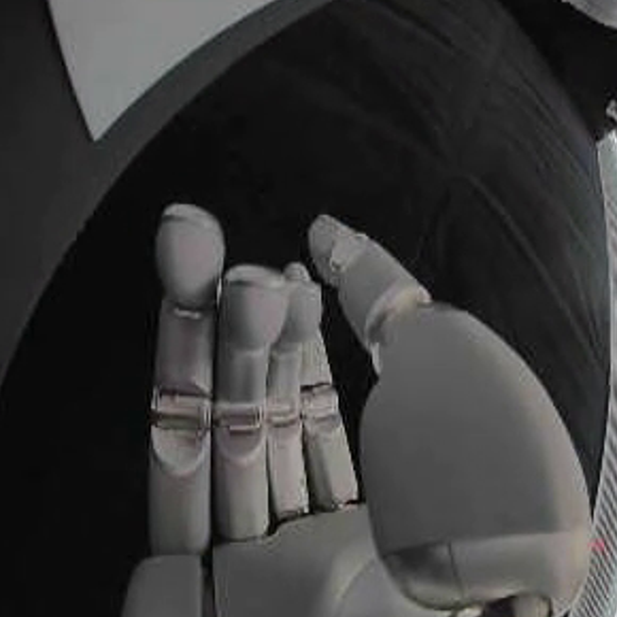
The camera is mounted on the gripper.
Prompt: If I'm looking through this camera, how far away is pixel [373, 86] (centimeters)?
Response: ~87.4 cm

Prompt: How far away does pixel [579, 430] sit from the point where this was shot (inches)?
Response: ~32.8 in

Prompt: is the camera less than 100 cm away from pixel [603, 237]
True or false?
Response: False

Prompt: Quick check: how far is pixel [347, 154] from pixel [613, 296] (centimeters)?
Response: ~187.4 cm

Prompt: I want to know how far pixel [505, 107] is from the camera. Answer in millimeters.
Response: ~1142 mm

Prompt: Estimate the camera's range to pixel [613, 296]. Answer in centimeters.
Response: ~115.0 cm

